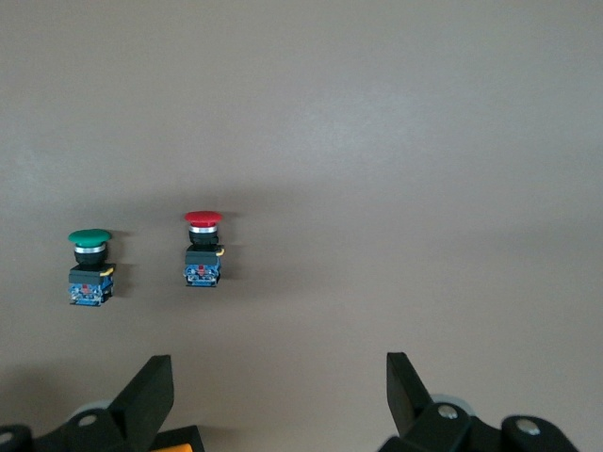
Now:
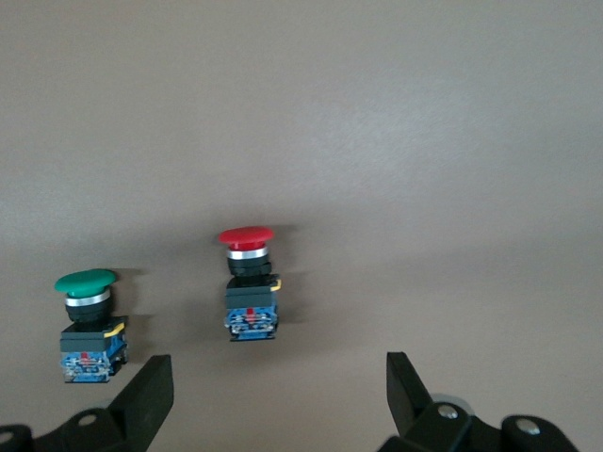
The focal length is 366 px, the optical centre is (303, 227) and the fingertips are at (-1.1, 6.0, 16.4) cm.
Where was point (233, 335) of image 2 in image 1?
[188, 282]
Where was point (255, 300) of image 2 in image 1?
[205, 260]
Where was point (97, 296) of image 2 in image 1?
[96, 247]
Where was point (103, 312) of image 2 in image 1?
[99, 259]
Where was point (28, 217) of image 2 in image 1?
[48, 188]
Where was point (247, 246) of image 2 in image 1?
[202, 224]
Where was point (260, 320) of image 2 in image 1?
[207, 274]
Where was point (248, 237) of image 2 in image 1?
[204, 218]
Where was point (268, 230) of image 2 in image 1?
[219, 214]
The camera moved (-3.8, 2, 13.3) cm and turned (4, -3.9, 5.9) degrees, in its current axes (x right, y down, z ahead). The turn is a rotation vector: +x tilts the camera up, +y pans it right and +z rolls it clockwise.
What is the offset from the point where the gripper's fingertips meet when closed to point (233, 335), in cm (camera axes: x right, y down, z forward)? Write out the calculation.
Same point in image 1: (188, 282)
Lens distortion: small
Without the rotation = (188, 282) rotated by (-4, 3.9, -5.9) degrees = (221, 317)
Shift in y = 317 - 335 = -18 px
Pixels from centre = 317 - 227 = 90 px
Depth = (focal length * move down - pixels from centre * move ahead) / shift = (366 * 2 - 90 * 13.3) / (-18) = (732 - 1197) / (-18) = -465 / (-18) = 25.8 cm
Right of the camera = (x - centre x) * depth / focal length = (233 - 303) * 25.8 / 366 = -4.9 cm
Down from the camera = (y - centre y) * depth / focal length = (335 - 227) * 25.8 / 366 = 7.6 cm
Offset = (right, down, depth) - fingertips = (-4.9, 7.6, 25.8) - (-1.1, 6.0, 16.4) = (-3.8, 1.6, 9.4) cm
Is that point where the fingertips would close? no
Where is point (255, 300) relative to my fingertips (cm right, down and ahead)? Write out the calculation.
Same point in image 1: (205, 260)
Lens distortion: small
Without the rotation = (205, 260) rotated by (-4, 3.9, -5.9) degrees = (236, 294)
Shift in x = 236 - 255 = -19 px
Pixels from centre = 236 - 303 = -67 px
Depth = (focal length * move right - pixels from centre * move ahead) / shift = (366 * (-3.8) - (-67) * 13.3) / (-19) = (-1390.8 - (-891.1)) / (-19) = -499.7 / (-19) = 26.3 cm
Right of the camera = (x - centre x) * depth / focal length = (255 - 303) * 26.3 / 366 = -3.4 cm
Down from the camera = (y - centre y) * depth / focal length = (300 - 227) * 26.3 / 366 = 5.2 cm
Offset = (right, down, depth) - fingertips = (-3.4, 5.2, 26.3) - (-1.1, 6.0, 16.4) = (-2.3, -0.8, 9.9) cm
Is that point where the fingertips would close? no
